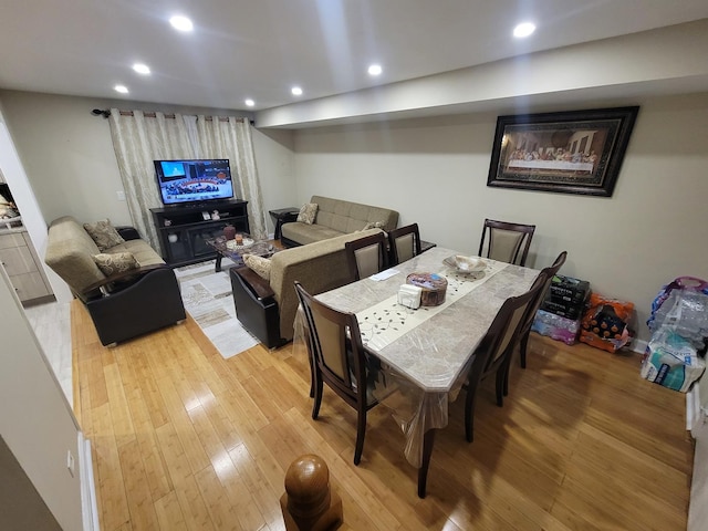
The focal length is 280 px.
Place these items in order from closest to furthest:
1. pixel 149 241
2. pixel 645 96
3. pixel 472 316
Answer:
pixel 472 316 < pixel 645 96 < pixel 149 241

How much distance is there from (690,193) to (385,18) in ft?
8.44

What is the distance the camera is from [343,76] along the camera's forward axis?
107 inches

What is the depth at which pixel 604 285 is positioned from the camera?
2.63 metres

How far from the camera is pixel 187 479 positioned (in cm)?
152

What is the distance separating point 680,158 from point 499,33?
1727mm

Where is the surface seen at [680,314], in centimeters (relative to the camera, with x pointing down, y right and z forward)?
(37, 244, 210)

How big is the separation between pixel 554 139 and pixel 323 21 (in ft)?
7.55

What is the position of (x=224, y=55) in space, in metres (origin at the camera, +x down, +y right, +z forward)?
(-1.63, -1.01, 2.18)

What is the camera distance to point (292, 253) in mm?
2279

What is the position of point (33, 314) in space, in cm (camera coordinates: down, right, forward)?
(54, -351, 308)

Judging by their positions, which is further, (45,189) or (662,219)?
(45,189)

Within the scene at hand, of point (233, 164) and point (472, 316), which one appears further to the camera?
point (233, 164)

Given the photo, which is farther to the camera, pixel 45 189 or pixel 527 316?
pixel 45 189

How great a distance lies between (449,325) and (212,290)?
3.09m

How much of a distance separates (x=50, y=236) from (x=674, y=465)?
5.25 m

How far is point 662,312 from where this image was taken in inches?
86.2

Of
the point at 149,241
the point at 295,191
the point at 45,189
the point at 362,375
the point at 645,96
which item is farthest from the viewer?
the point at 295,191

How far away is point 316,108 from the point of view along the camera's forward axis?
3.82 m

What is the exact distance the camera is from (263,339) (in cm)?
248

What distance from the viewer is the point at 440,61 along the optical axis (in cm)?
224

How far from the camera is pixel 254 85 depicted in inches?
122

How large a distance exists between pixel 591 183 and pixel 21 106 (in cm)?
615
